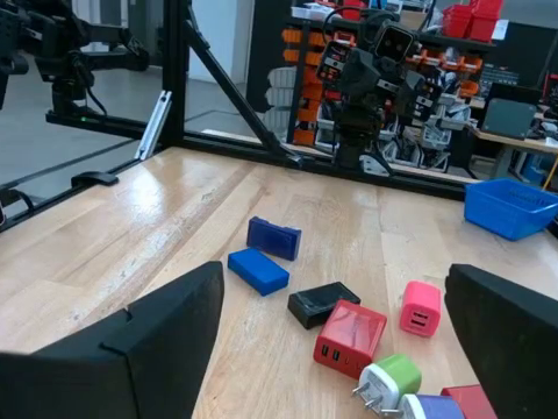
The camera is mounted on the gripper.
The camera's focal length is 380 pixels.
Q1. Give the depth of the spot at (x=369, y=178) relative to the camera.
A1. about 0.724 metres

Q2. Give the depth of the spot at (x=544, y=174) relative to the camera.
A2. about 2.504 metres

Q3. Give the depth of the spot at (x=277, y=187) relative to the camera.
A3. about 0.642 metres

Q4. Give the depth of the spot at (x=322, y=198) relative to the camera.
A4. about 0.628 metres

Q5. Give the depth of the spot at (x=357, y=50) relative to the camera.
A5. about 0.509 metres

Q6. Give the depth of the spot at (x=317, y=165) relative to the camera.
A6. about 0.736 metres

